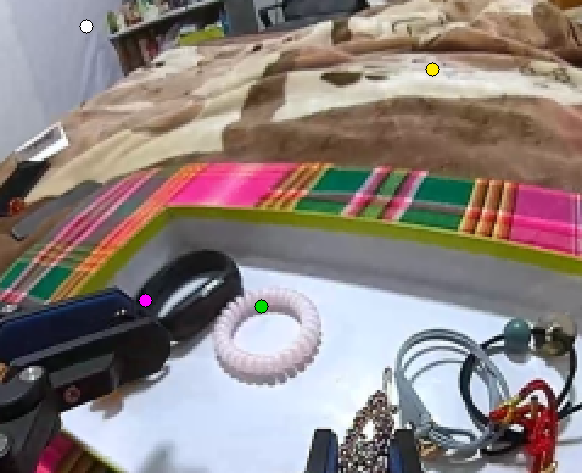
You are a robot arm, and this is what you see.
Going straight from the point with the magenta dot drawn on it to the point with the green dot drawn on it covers 6.7 cm.
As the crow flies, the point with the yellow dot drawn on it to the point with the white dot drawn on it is 209.1 cm.
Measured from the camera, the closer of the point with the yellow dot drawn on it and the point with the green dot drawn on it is the point with the green dot drawn on it.
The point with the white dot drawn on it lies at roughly 199.1 cm from the camera.
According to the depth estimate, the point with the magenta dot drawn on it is 22.9 cm from the camera.
